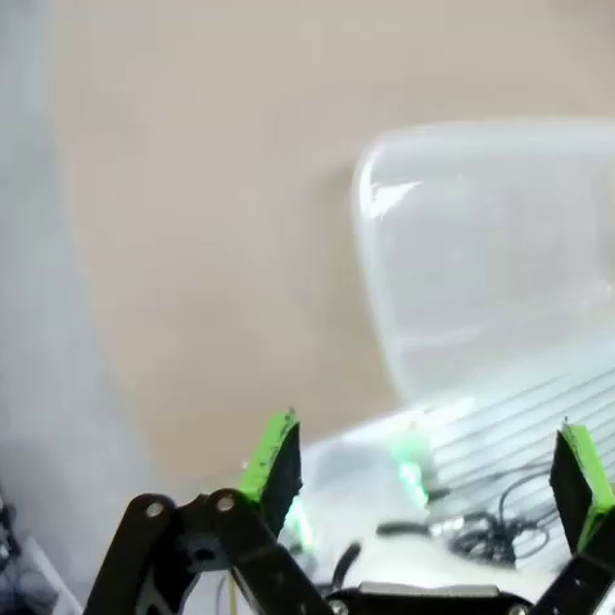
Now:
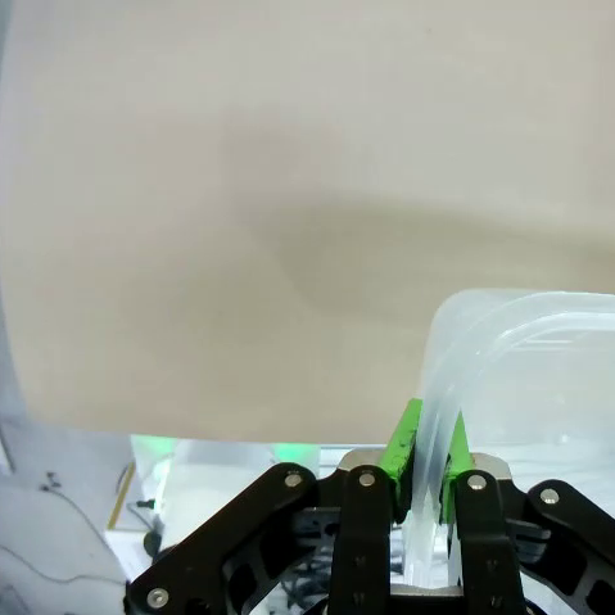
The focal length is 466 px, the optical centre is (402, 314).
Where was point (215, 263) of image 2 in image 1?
[305, 262]
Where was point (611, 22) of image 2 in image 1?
out of view
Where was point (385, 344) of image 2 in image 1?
[455, 281]
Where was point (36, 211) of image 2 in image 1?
[129, 274]
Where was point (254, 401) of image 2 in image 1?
[372, 370]
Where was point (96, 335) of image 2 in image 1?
[217, 366]
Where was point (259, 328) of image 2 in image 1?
[357, 302]
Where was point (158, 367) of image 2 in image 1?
[282, 372]
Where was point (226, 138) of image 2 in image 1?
[283, 162]
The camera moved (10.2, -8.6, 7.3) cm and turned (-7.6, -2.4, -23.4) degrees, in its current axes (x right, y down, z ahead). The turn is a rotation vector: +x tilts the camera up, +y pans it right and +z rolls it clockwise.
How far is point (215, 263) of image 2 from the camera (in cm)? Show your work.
In image 1: (305, 262)
Lens distortion: too large to triangulate
Depth by eye ≈ 31.6 cm
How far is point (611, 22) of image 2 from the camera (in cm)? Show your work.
In image 1: out of view, so can't triangulate
Depth by eye ≈ 30.5 cm
